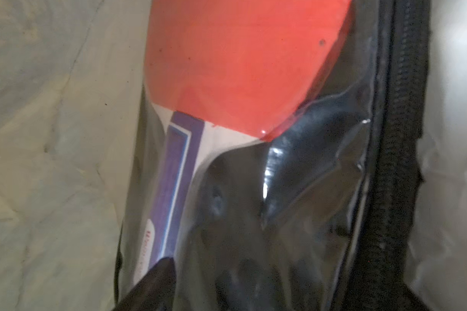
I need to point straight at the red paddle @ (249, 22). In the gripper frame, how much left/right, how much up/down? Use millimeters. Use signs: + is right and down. [-8, -76]
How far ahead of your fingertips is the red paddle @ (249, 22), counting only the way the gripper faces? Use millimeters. 38
